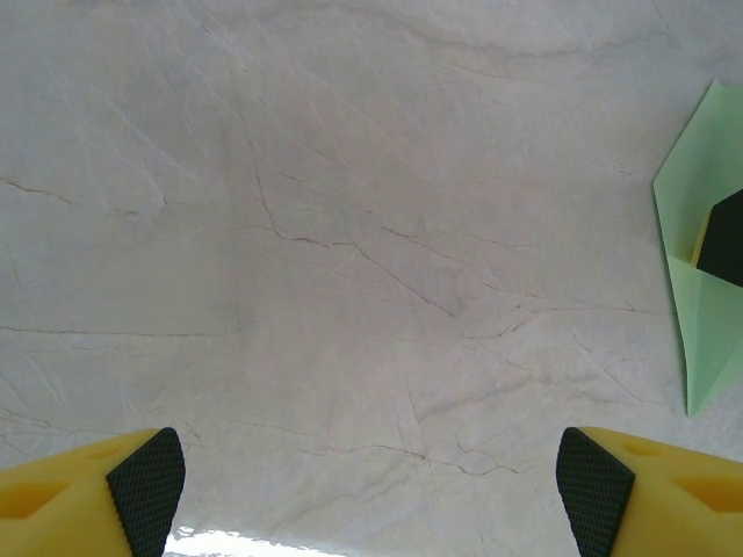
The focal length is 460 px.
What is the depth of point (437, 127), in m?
0.230
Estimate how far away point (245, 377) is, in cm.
19.0
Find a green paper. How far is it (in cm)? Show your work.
Pixel: (700, 174)
Edge pixels: (698, 108), (698, 410)
Span in the image = 410 - 108 = 302 px
Actual span ≈ 19.0 cm
Depth = focal length · actual span / span in the image = 460 · 19.0 / 302 = 28.9 cm
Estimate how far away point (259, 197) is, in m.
0.199
